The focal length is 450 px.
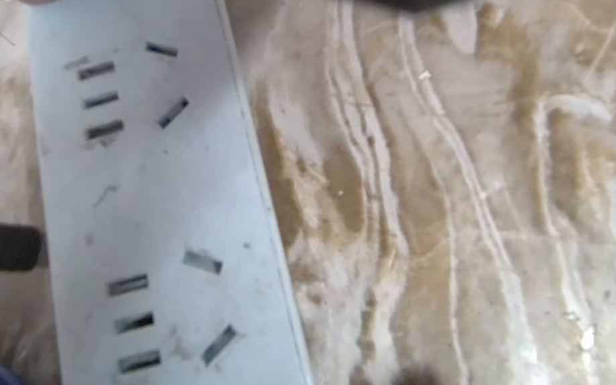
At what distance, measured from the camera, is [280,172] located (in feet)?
0.36

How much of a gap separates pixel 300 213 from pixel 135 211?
0.04 m

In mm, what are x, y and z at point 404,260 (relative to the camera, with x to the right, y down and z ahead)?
(21, 14, 107)

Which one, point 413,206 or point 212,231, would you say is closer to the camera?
point 212,231

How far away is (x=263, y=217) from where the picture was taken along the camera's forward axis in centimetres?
8.8

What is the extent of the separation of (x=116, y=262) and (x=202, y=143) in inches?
1.08

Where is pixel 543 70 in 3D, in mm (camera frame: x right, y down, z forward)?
(56, -28, 115)

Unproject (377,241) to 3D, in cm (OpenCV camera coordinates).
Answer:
(1.5, 1.0, 10.8)

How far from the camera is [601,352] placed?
4.08 inches

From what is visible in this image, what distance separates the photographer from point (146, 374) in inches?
3.23

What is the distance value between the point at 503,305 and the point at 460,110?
0.04m

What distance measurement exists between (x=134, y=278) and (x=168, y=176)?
0.77 inches

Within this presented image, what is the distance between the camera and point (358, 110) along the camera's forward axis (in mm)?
114

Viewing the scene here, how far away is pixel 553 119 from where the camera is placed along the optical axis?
0.11 meters

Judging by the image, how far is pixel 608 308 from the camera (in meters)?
0.10

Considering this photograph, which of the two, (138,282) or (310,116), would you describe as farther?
(310,116)

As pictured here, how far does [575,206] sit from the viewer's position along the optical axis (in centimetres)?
10.9

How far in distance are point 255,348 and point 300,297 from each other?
0.02 meters

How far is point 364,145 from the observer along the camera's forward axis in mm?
112
